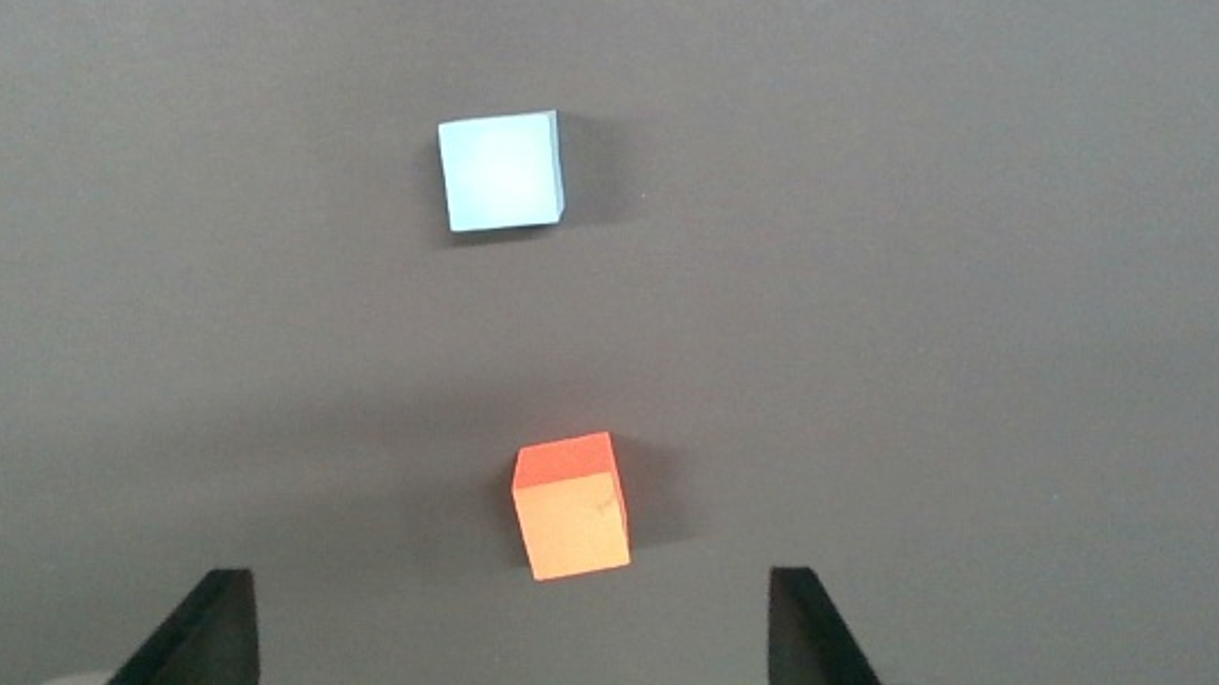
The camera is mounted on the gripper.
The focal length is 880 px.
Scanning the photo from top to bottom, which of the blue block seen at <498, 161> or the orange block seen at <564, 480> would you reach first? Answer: the blue block
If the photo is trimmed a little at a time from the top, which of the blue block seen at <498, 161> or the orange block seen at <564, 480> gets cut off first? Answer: the blue block
